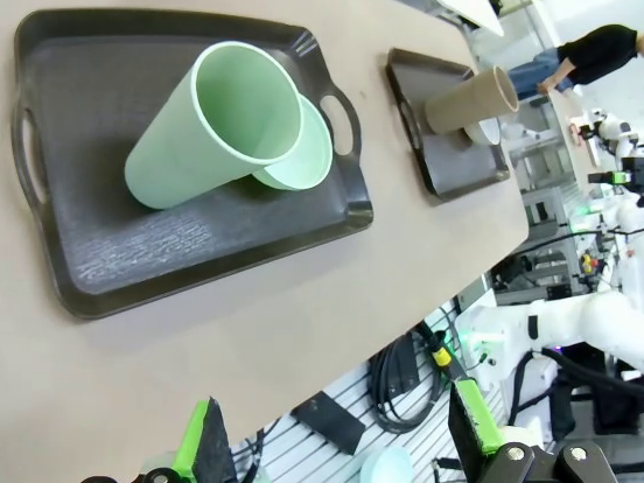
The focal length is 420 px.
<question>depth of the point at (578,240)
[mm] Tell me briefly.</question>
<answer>Maybe 2113 mm.</answer>
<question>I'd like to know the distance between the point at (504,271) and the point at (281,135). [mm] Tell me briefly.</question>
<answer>I'd say 2755 mm.</answer>
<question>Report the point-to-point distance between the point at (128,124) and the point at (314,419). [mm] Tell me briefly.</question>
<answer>They're about 488 mm apart.</answer>
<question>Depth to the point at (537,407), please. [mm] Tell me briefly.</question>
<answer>It's 2046 mm away.</answer>
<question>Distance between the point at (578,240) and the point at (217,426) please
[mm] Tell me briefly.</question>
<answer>Just about 2490 mm.</answer>
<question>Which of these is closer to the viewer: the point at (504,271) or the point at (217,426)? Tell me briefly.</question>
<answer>The point at (217,426) is the nearer one.</answer>
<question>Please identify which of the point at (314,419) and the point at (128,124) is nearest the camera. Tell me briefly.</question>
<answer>The point at (128,124) sits closer.</answer>
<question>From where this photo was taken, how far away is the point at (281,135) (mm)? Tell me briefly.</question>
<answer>It's 295 mm away.</answer>
